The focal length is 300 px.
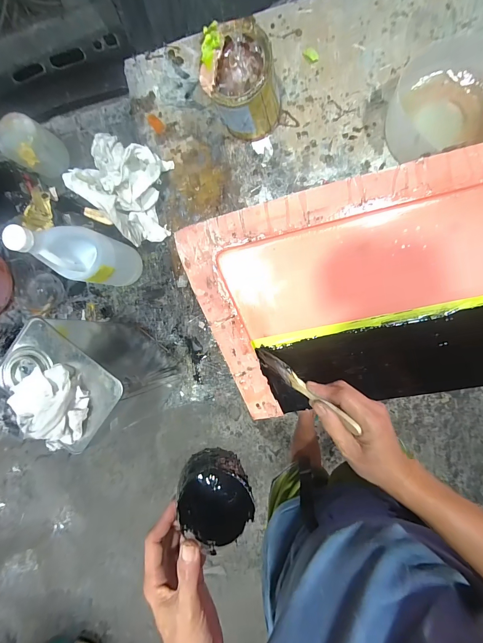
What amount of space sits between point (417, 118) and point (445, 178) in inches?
9.91

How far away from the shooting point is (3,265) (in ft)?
1.92

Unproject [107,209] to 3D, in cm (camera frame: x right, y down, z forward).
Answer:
(-21.3, -17.9, 47.6)

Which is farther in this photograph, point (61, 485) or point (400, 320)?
point (61, 485)

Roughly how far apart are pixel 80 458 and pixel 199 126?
57.55 inches

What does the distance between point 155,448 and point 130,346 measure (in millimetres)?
984

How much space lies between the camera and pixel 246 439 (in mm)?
1295

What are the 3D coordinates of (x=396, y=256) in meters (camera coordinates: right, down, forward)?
(0.194, -0.081, 0.372)

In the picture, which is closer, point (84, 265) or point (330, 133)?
point (84, 265)

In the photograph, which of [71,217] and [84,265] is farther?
[71,217]

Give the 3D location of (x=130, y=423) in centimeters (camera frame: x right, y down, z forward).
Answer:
(-50.3, 46.4, 135.1)

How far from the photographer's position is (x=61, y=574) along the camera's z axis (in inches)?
55.78

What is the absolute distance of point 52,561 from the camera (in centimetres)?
141.2

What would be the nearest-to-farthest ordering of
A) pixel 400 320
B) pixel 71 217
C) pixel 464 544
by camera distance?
pixel 464 544 < pixel 400 320 < pixel 71 217

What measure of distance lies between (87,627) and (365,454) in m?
1.87

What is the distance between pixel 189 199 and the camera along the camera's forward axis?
1.858 ft

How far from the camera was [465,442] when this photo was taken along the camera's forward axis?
1184 mm

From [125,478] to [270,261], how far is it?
4.733 ft

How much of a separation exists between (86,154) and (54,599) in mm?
1957

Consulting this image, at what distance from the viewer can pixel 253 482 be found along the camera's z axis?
1.29 m

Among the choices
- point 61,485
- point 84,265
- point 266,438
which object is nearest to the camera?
point 84,265

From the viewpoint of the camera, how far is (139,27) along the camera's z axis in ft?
2.98

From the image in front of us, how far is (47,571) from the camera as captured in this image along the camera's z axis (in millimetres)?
1436
